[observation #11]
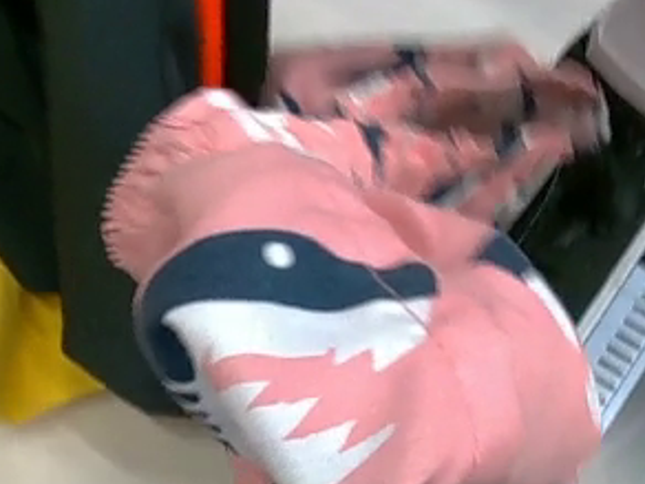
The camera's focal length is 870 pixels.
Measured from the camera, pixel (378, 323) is 103 millimetres away.
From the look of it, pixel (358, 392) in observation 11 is 96 millimetres from the camera.
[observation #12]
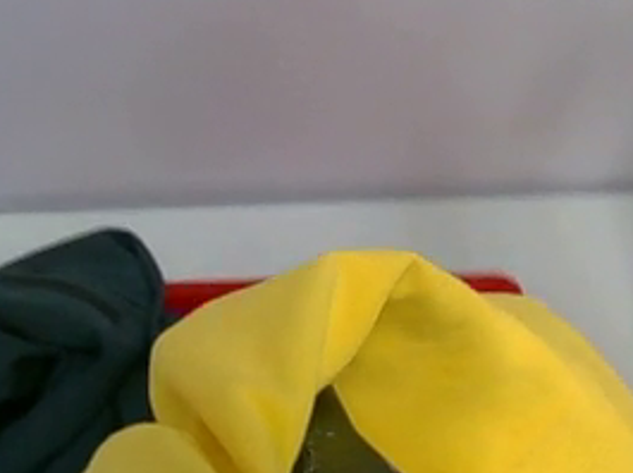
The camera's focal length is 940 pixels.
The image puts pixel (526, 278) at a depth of 749 millimetres.
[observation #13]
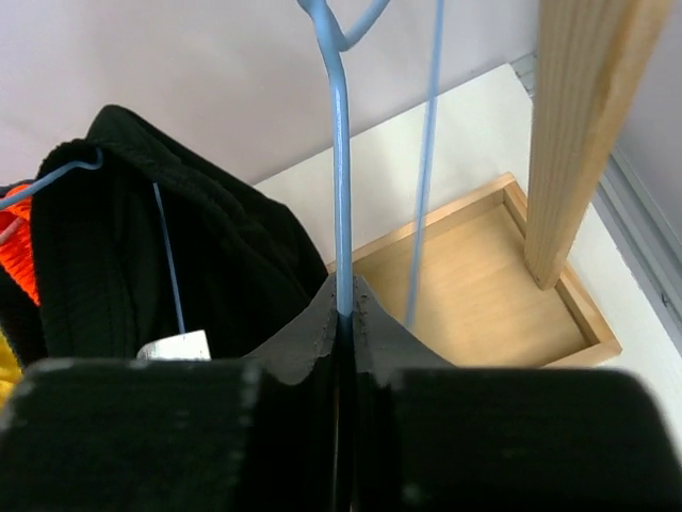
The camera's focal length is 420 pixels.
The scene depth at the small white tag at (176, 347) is 214 millimetres.
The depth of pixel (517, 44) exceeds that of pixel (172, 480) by 539 millimetres.
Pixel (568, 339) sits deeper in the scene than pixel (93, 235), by 220 millimetres.
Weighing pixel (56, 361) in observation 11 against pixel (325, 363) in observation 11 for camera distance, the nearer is pixel (325, 363) in observation 11.
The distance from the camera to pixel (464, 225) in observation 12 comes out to 784 millimetres.
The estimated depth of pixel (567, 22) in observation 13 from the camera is 141 millimetres.
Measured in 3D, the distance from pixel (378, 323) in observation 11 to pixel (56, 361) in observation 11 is 425 millimetres.
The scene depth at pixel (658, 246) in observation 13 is 450 millimetres.
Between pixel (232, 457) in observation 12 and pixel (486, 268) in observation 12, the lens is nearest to pixel (232, 457) in observation 12.
